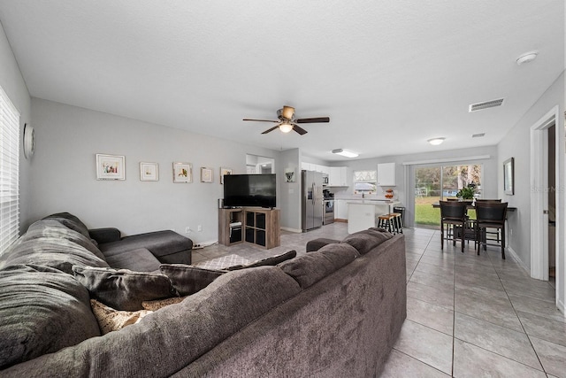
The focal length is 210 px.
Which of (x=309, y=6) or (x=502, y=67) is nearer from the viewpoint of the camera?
(x=309, y=6)

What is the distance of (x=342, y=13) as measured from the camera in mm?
1397

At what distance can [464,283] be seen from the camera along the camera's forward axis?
8.62 feet

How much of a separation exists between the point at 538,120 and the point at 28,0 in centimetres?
502

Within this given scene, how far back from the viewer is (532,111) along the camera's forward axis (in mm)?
2828

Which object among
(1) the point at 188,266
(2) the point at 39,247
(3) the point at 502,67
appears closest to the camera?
(1) the point at 188,266

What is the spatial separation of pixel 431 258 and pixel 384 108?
2.63m

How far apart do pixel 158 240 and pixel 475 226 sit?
5.88 m

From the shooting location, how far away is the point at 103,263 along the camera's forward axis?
1.56m

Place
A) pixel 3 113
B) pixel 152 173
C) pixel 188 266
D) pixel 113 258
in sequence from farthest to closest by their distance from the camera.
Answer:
pixel 152 173, pixel 113 258, pixel 3 113, pixel 188 266

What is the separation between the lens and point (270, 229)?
4.20m

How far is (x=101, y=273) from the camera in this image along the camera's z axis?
0.92m

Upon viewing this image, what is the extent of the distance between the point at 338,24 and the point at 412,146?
4.82 m

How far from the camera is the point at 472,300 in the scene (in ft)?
7.38

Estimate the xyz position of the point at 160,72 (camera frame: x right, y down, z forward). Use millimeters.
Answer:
(-1230, -1172, 2092)

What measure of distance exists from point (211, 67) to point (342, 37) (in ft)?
3.99

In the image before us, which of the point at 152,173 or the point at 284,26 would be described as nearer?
the point at 284,26

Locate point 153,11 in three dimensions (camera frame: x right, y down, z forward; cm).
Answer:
(-86, -119, 139)

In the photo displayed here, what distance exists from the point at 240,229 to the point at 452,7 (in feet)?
14.5

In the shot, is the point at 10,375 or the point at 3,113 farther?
the point at 3,113

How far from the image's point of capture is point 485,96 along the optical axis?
2.58m

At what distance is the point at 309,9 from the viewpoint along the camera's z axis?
1.36 m

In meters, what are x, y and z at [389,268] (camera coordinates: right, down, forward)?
(0.79, 0.59, 1.54)
